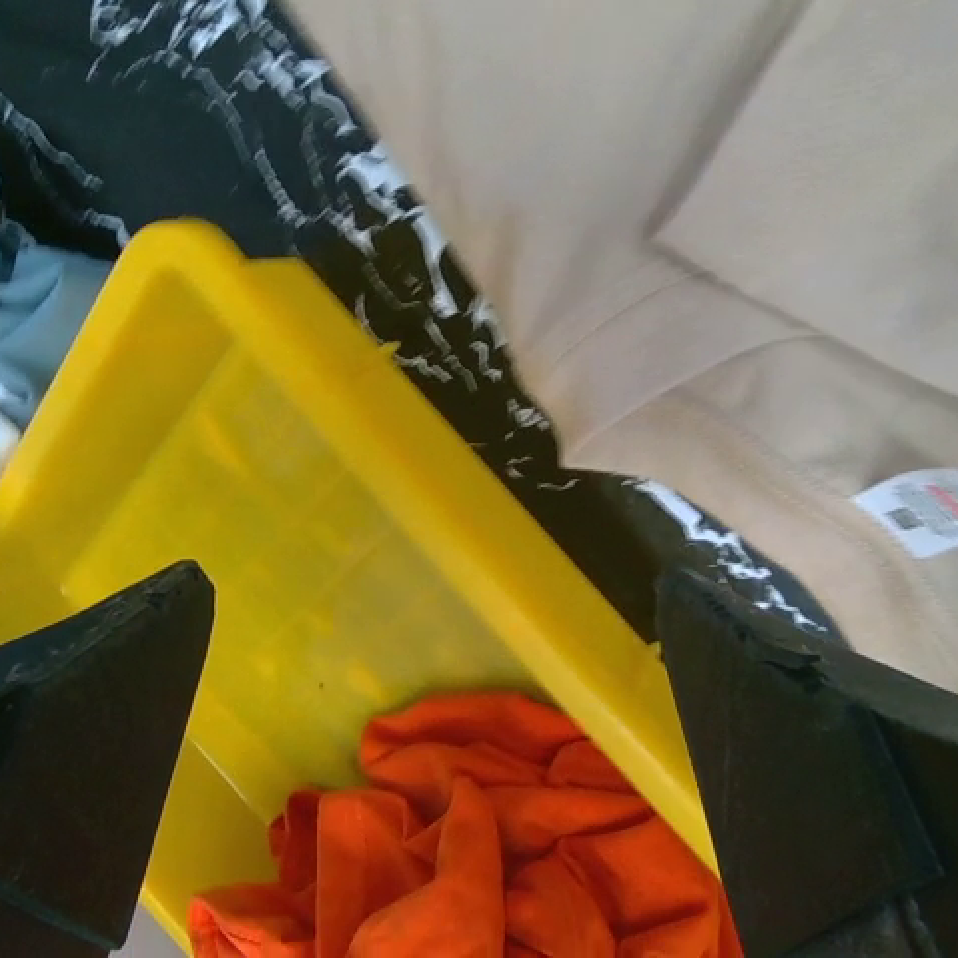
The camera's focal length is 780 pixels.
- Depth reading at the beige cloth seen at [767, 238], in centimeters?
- 19 cm
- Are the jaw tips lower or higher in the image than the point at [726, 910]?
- higher
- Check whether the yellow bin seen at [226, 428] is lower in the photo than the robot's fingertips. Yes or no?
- no
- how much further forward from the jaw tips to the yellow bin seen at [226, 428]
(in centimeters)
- 12 cm
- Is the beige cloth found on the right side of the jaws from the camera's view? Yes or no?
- yes
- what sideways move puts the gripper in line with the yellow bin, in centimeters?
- left 8 cm
